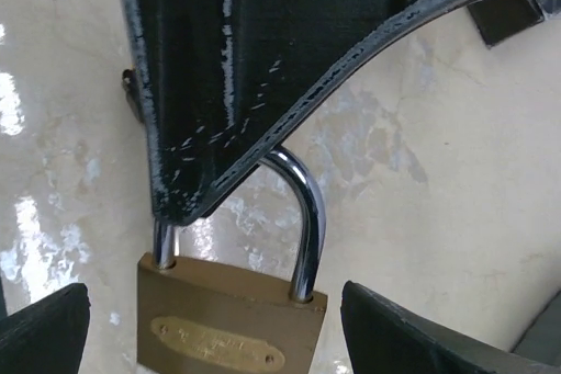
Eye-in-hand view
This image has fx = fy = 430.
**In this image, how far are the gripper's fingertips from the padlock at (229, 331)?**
21 millimeters.

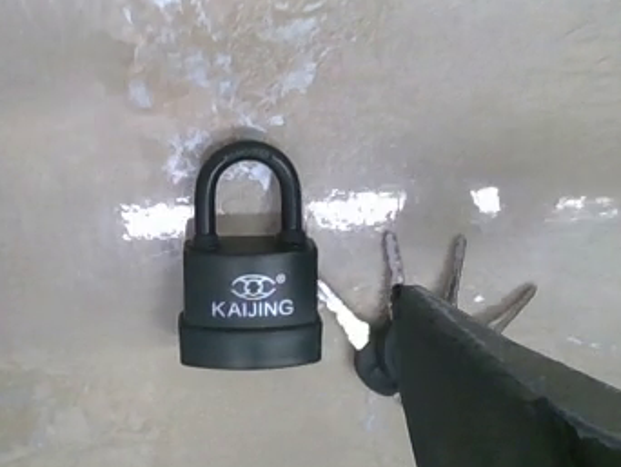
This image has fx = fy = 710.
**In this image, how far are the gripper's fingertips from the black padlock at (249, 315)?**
129 millimeters.

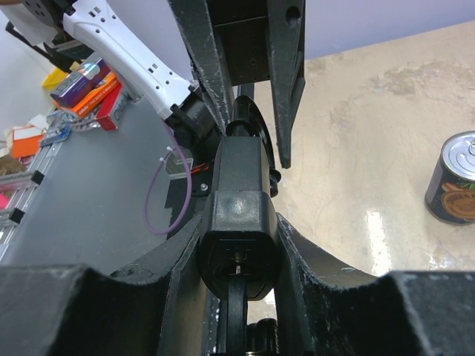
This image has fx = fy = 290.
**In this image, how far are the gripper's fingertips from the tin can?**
317 millimeters.

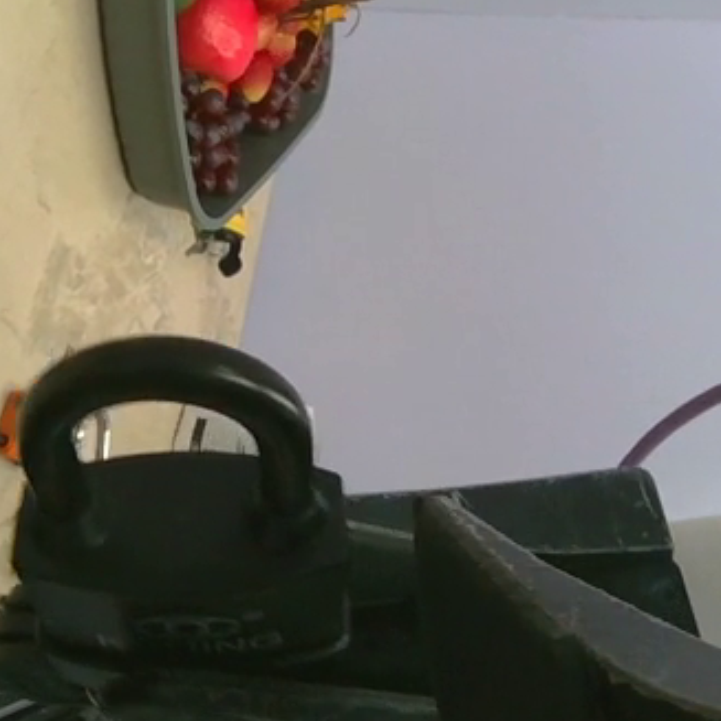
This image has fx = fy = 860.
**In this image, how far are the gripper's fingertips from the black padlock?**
16 millimeters.

